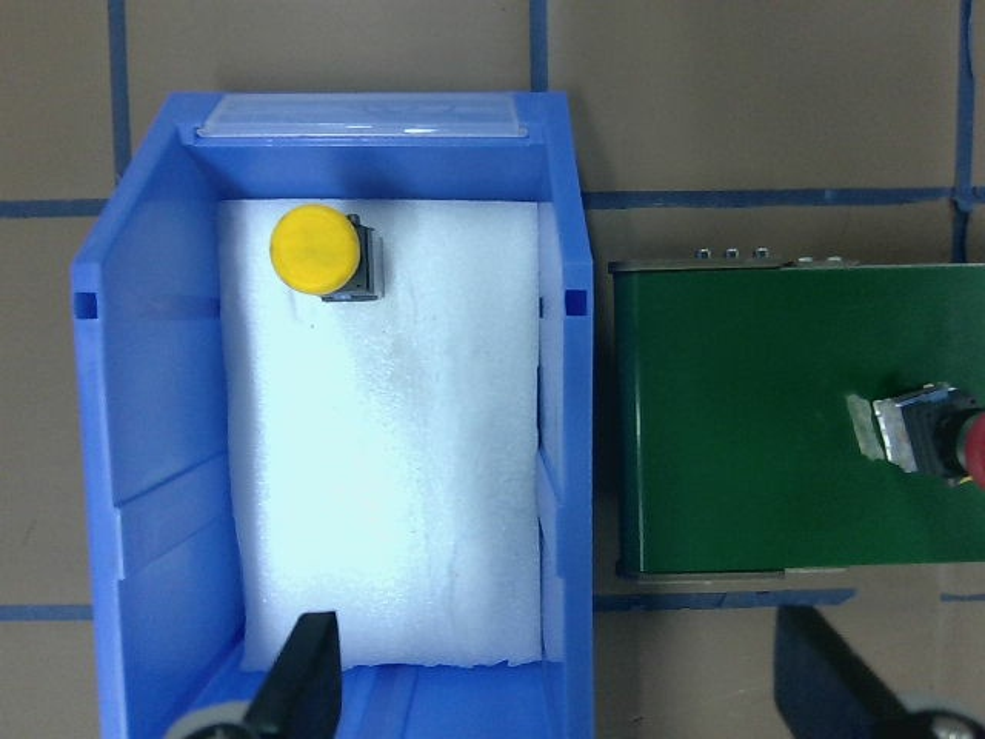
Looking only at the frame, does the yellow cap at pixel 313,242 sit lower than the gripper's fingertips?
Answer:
No.
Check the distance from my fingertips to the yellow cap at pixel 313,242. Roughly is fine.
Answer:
It measures 20 centimetres.
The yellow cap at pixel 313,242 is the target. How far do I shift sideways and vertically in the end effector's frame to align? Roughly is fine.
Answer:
It's 9 centimetres left and 10 centimetres up.
